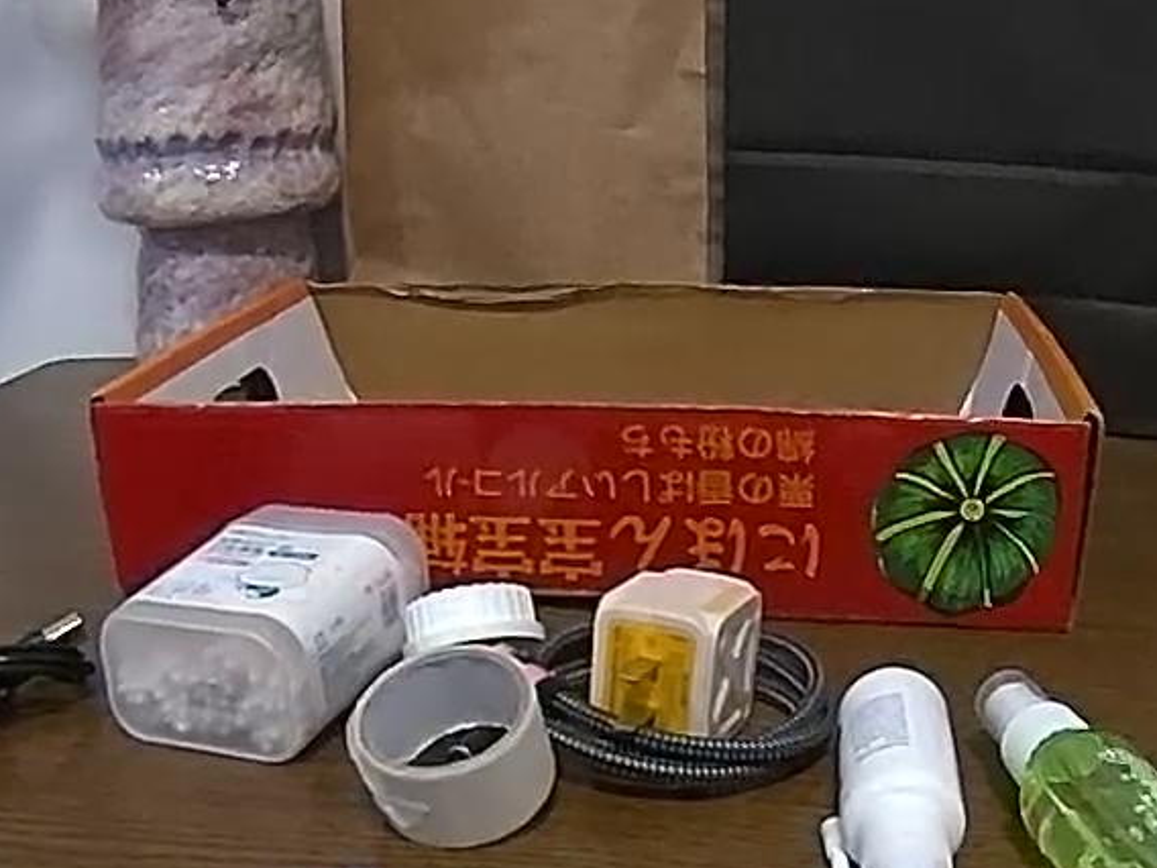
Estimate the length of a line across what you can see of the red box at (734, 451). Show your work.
Real size ≈ 33.8 cm
Edges: (87, 423), (1099, 467)
Apparent size = √((1099 - 87)² + (467 - 423)²) = 1013 px
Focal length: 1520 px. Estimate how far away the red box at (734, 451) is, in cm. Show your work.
Distance = focal length · real size / apparent size = 1520 · 33.8 / 1013 = 50.7 cm
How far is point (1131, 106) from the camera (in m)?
0.65
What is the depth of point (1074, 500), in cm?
46.3
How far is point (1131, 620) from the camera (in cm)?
49.3
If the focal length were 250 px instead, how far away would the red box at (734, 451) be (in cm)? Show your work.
Distance = focal length · real size / apparent size = 250 · 33.8 / 1013 = 8.3 cm
